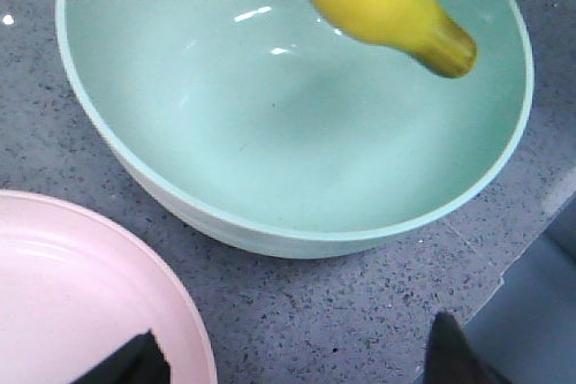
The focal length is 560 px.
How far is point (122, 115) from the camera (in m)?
0.246
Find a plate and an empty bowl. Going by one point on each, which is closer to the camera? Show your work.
Plate: pixel (36, 322), depth ≈ 25.2 cm
Empty bowl: pixel (288, 126), depth ≈ 30.7 cm
Depths: 25.2 < 30.7
Answer: plate
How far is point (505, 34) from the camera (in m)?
0.255
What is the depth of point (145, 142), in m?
0.259
